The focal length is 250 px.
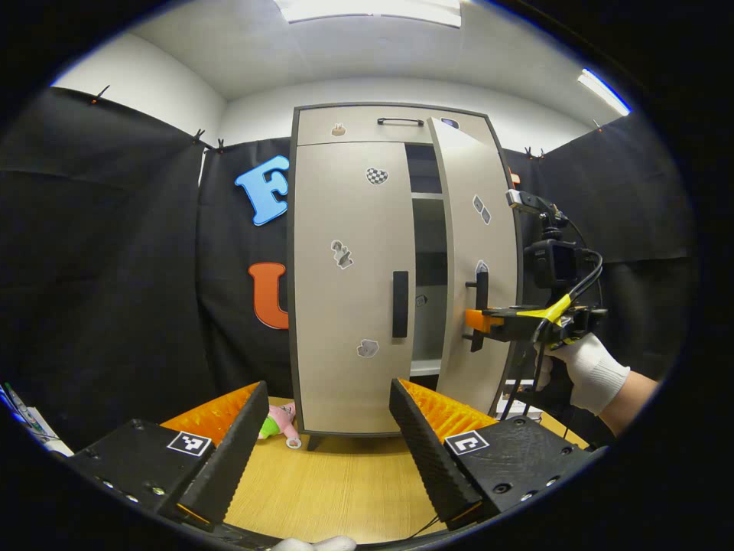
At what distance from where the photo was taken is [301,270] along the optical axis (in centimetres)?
49.5

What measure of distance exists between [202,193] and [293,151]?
770 millimetres

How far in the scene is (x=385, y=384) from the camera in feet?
1.701

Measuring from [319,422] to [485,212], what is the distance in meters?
0.680

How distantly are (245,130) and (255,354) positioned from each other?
165.8 centimetres

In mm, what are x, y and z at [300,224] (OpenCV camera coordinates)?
(-139, -123, 493)

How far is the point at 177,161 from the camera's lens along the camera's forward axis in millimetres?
722

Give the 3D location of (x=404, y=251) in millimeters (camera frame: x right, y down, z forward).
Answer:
(79, -57, 511)

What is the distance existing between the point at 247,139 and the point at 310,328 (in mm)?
1563

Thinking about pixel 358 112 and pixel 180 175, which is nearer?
pixel 358 112

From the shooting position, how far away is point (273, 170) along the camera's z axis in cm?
99.2

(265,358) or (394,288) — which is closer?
(394,288)

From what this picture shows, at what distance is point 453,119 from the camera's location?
0.485 m

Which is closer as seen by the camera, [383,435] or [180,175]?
[383,435]

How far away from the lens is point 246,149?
97.6 centimetres

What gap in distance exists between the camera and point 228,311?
0.969m

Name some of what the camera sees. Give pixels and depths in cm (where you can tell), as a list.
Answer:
- shoe cabinet (383, 268): 50.8 cm
- wooden table (338, 490)

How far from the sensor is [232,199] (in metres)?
0.971
